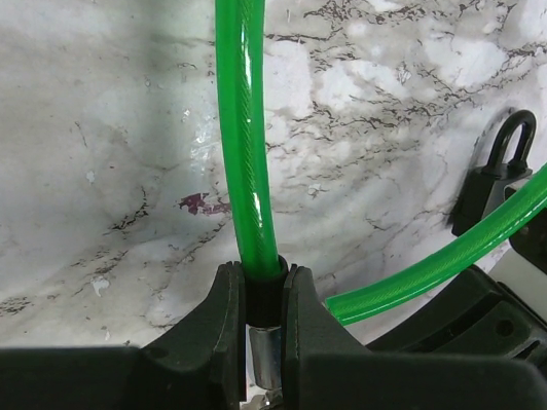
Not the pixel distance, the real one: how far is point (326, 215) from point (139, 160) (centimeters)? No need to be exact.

It comes to 10 centimetres.

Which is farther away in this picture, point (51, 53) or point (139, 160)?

Point (139, 160), it's more distant.

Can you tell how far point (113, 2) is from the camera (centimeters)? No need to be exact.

11 centimetres from the camera.

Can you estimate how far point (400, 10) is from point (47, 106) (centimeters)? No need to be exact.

Straight line: 14 centimetres.

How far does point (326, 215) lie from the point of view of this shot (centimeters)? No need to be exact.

It's roughly 21 centimetres from the lens.

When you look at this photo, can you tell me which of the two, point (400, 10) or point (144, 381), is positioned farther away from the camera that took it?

My answer is point (400, 10).

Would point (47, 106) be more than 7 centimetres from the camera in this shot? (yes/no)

Yes.

